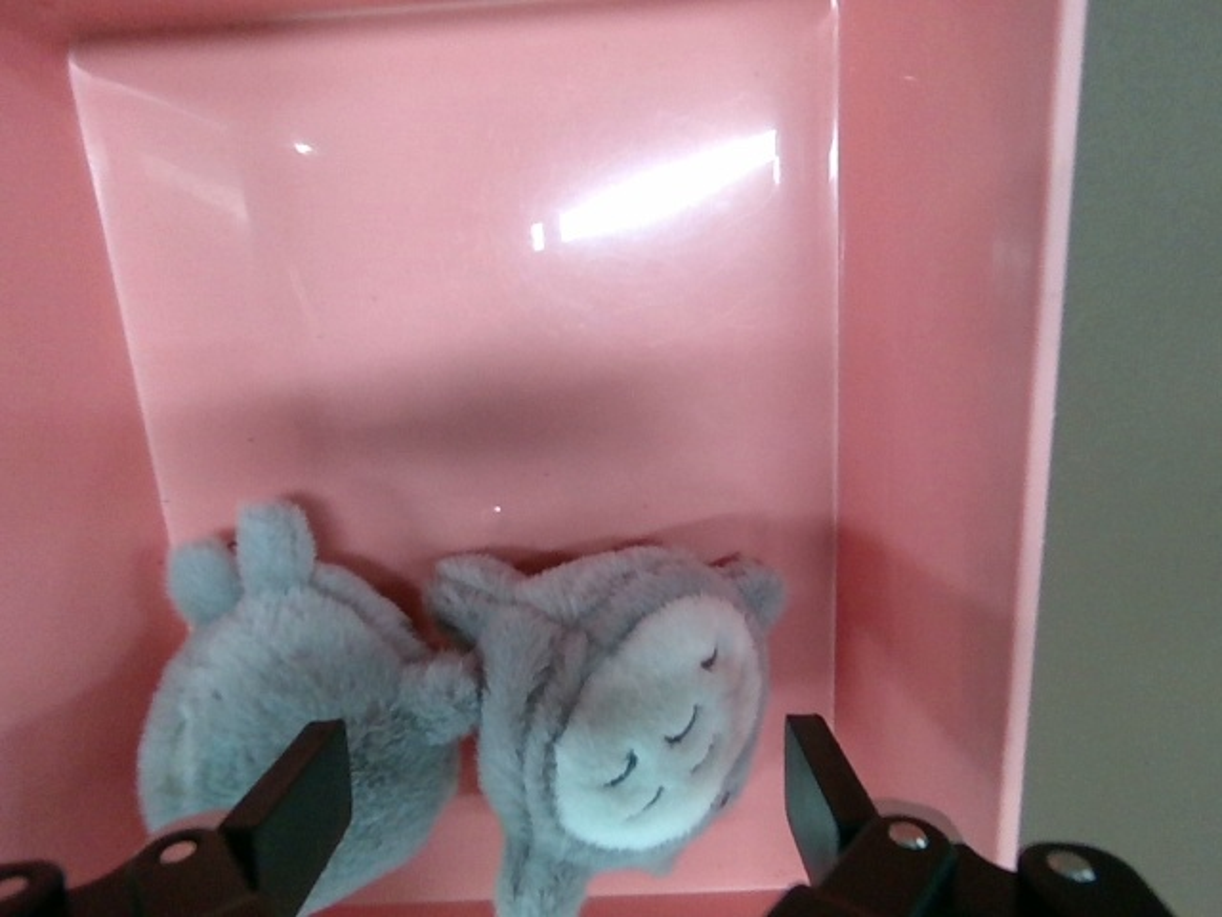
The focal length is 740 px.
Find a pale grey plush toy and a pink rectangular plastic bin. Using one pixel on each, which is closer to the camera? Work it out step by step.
Pale grey plush toy: at (625, 658), depth ≈ 19.0 cm
Pink rectangular plastic bin: at (524, 277), depth ≈ 22.1 cm
Compare the depths: 19.0 < 22.1
Answer: pale grey plush toy
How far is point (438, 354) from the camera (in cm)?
22.7
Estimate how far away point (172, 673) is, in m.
0.200
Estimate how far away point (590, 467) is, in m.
0.235
